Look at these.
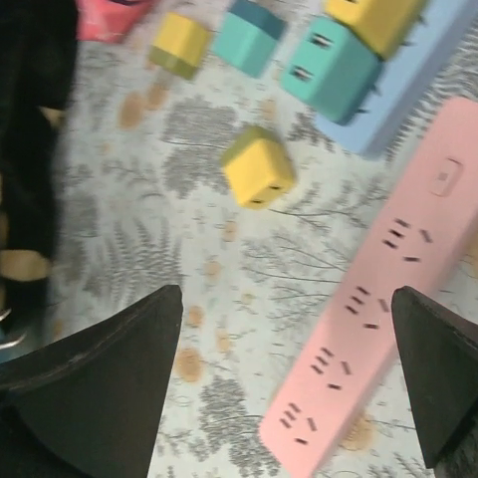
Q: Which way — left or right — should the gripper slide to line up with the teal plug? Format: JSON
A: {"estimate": "right"}
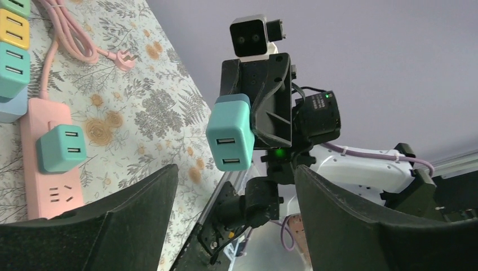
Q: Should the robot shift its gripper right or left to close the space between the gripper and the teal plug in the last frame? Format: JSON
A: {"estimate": "left"}
